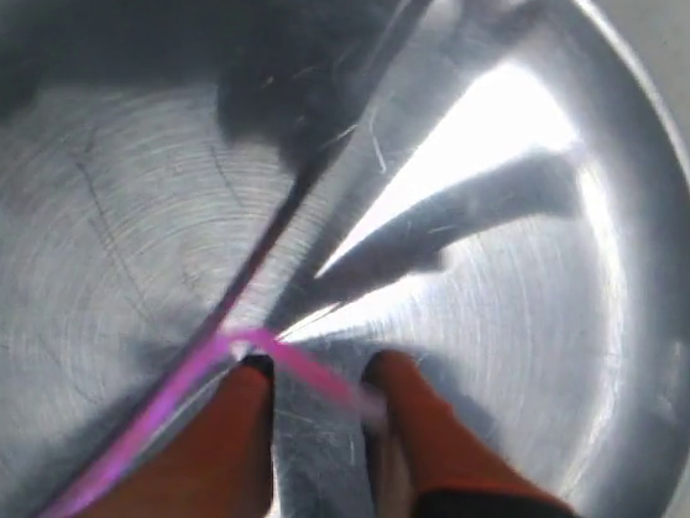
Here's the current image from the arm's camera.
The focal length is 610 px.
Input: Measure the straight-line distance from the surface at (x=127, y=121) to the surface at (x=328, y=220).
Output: ~0.058 m
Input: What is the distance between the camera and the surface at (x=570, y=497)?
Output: Approximately 0.190 m.
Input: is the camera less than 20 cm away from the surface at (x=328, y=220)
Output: yes
